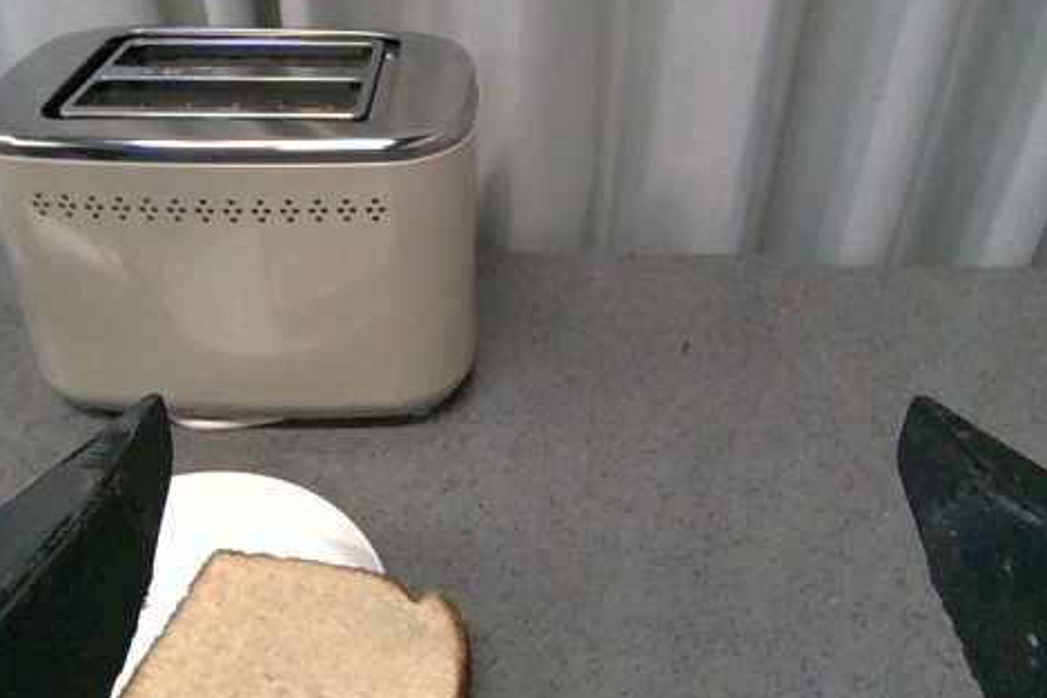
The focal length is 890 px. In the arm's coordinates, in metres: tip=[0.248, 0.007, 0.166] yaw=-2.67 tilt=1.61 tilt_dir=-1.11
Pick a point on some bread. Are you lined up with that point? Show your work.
Bread: at (299, 656)
Spot straight below the gripper: below the picture
Gap right in the picture ≈ -0.073 m
Gap up in the picture ≈ 0.155 m
Picture right, in the arm's axes = (cos(yaw), sin(yaw)) = (cos(-2.67), sin(-2.67)) = (-0.891, -0.454)
Picture up, in the arm's axes = (-sin(yaw), cos(yaw)) = (0.454, -0.891)
Move = gap right · picture right + gap up · picture up = -0.073 · (-0.891, -0.454) + 0.155 · (0.454, -0.891) = (0.135, -0.105) m
Goal = tip + move = (0.248, 0.007) + (0.135, -0.105) = (0.383, -0.098) m
Length of the move = √(0.135² + (-0.105)²) = 0.171 m
Lined up (within 0.02 m)? 0.171 ≥ 0.02, so no
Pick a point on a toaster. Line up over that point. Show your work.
Toaster: at (232, 235)
Spot straight below the gripper: below the picture
Gap right in the picture ≈ -0.113 m
Gap up in the picture ≈ 0.294 m
Picture right, in the arm's axes = (cos(yaw), sin(yaw)) = (cos(-2.67), sin(-2.67)) = (-0.891, -0.454)
Picture up, in the arm's axes = (-sin(yaw), cos(yaw)) = (0.454, -0.891)
Move = gap right · picture right + gap up · picture up = -0.113 · (-0.891, -0.454) + 0.294 · (0.454, -0.891) = (0.234, -0.211) m
Goal = tip + move = (0.248, 0.007) + (0.234, -0.211) = (0.482, -0.204) m
Length of the move = √(0.234² + (-0.211)²) = 0.315 m
Already lined up (within 0.02 m)? 0.315 ≥ 0.02, so no
